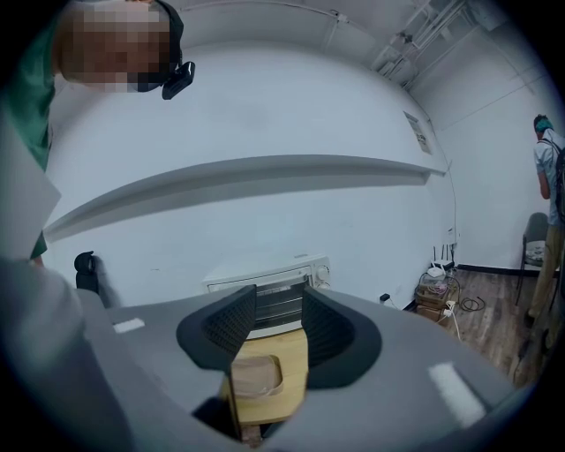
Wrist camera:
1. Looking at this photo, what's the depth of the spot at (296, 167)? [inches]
33.7 inches.
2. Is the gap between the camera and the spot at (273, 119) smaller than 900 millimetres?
Yes.
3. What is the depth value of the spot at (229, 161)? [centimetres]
64.0 centimetres.
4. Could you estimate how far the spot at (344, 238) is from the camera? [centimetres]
87.4 centimetres.
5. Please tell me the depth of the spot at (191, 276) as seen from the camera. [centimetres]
69.8 centimetres.
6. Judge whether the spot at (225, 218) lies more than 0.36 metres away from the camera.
Yes.
